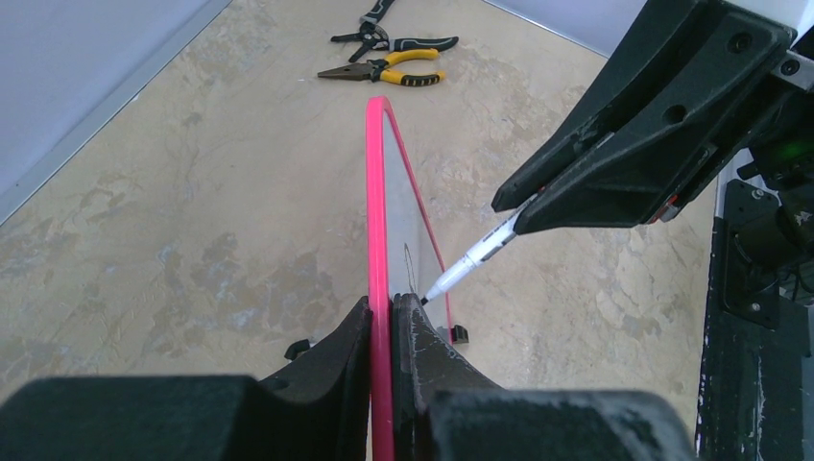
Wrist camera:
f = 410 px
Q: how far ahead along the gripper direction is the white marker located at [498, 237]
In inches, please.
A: 1.8 in in the pointing direction.
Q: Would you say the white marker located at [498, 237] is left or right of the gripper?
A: I'd say right.
